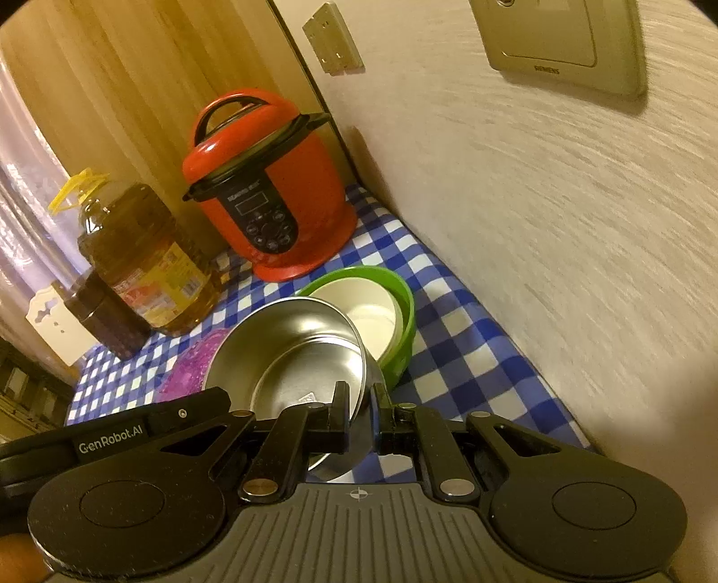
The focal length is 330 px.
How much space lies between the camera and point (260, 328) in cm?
20.0

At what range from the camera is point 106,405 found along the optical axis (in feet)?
1.73

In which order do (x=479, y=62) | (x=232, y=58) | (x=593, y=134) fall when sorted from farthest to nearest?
(x=232, y=58)
(x=479, y=62)
(x=593, y=134)

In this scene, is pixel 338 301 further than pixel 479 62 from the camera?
Yes

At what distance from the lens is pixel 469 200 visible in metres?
0.26

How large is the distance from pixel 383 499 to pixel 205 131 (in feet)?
1.87

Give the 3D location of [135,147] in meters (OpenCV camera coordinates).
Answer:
(-0.423, -0.309, 0.481)

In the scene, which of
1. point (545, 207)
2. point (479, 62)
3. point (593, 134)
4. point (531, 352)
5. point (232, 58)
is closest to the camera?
point (593, 134)

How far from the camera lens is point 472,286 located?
0.36m

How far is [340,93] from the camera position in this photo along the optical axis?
0.43 meters

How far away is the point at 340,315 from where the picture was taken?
171mm

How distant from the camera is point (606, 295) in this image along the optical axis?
141 mm

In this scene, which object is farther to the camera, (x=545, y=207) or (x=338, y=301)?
(x=338, y=301)

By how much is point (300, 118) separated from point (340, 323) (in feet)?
1.28

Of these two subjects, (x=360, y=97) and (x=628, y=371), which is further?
(x=360, y=97)

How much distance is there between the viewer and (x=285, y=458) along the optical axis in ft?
0.22

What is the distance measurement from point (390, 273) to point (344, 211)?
0.25 meters

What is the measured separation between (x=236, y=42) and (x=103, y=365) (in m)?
0.76

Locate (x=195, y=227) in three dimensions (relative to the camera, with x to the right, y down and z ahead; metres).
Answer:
(-0.336, -0.171, 0.626)

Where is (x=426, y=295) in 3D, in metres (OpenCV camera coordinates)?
(0.082, -0.016, 0.388)

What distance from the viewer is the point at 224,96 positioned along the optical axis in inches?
15.24

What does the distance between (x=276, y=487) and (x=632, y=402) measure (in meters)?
0.20

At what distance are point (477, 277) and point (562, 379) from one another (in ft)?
0.46
